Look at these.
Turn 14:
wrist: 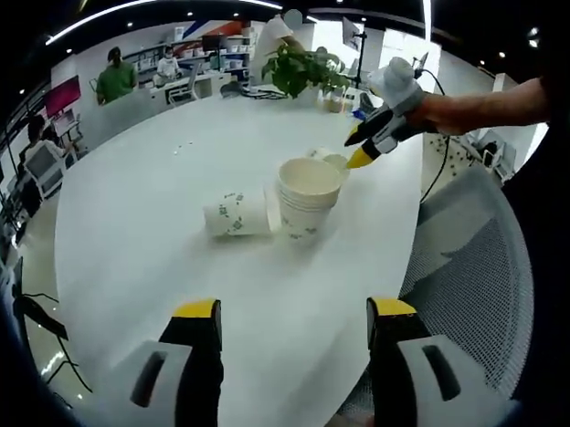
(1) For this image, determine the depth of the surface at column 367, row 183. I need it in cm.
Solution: 39.1
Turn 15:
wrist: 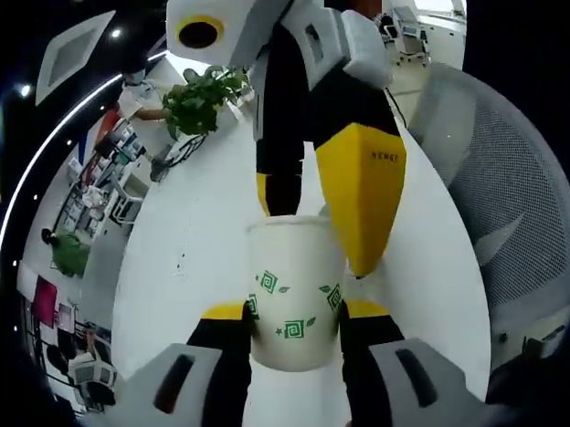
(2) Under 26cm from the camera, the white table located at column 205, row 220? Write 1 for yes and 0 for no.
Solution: 0
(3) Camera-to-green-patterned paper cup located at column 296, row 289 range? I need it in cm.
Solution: 8.5
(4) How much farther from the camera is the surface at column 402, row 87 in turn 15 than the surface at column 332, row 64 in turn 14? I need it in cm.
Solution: 97.6
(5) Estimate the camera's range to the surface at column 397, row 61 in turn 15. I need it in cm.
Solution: 200.1
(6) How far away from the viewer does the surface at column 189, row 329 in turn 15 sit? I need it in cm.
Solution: 32.1
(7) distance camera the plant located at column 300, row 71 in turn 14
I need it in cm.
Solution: 62.4
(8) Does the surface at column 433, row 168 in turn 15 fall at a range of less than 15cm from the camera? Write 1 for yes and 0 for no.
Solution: 0
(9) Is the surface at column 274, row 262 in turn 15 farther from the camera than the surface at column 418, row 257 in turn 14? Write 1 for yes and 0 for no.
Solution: 0
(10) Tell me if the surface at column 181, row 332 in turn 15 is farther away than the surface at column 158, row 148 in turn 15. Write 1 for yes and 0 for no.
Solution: 0
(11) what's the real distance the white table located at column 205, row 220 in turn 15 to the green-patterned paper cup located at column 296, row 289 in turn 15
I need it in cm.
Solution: 44.7
